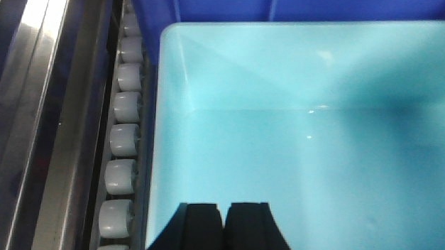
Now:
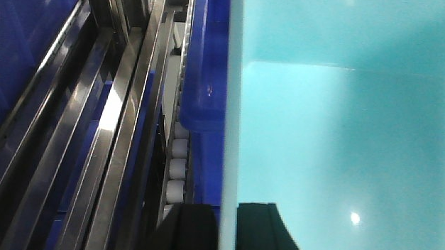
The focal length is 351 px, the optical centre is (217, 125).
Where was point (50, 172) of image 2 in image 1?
out of view
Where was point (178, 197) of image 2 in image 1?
[135, 81]
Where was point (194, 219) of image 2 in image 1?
on the gripper
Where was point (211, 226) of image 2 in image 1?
on the gripper
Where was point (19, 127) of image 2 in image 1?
out of view
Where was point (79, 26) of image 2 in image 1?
out of view
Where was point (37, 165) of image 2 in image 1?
out of view
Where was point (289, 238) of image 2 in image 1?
on the gripper
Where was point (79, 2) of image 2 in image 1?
out of view
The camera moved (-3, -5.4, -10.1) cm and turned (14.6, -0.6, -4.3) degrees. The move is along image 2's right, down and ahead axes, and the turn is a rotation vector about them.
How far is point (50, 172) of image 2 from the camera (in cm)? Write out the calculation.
Match in image 1: out of view, so can't triangulate
Depth ≈ 43.9 cm
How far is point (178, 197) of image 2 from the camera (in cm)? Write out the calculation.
Match in image 1: (135, 81)
Lens distortion: small
Corrected for the turn = (135, 81) rotated by (-14.6, 0.6, 4.3) degrees = (139, 165)
Shift in x = 139 - 178 = -39 px
Pixels from centre = 139 - 217 = -78 px
Depth = (focal length × move right - pixels from centre × move ahead) / shift = (351 × (-3) - (-78) × (-10.1)) / (-39) = (-1053 - 787.8) / (-39) = -1840.8 / (-39) = 47.2 cm
